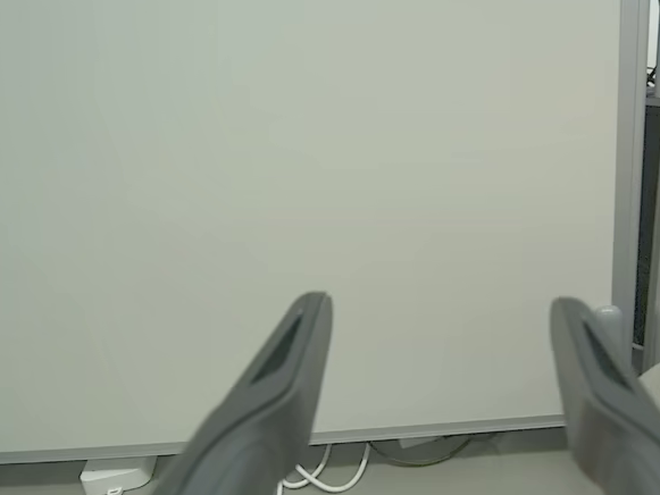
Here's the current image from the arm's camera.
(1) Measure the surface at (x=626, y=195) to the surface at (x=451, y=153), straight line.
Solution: Approximately 20.9 cm.
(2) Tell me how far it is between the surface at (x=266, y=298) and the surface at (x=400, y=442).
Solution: I'd say 31.6 cm.
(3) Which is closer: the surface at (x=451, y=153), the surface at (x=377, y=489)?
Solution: Going with the surface at (x=451, y=153).
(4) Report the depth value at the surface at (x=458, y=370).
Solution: It's roughly 71.4 cm from the lens.
